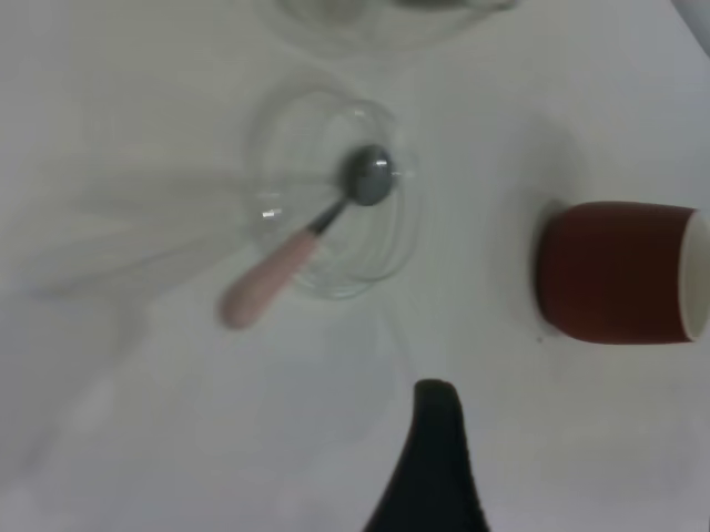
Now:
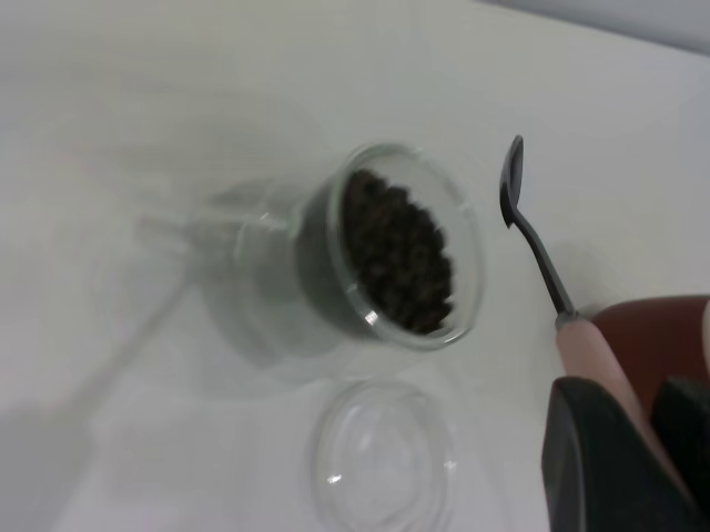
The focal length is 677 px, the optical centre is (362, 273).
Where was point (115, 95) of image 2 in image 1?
out of view
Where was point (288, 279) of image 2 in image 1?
out of view
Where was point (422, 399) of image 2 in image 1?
[406, 153]
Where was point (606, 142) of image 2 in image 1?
[640, 76]
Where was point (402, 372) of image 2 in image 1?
[398, 113]
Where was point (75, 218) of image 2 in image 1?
out of view
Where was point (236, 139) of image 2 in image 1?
out of view
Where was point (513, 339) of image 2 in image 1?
[505, 172]
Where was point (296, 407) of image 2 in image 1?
[286, 53]
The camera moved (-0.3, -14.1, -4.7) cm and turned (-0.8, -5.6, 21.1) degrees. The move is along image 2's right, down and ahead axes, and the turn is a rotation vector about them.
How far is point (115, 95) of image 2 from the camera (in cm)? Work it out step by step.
Match in image 1: out of view, so can't triangulate
Depth by eye ~ 29.6 cm
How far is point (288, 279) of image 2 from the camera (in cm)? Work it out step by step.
Match in image 1: out of view, so can't triangulate
Depth by eye ~ 33.2 cm
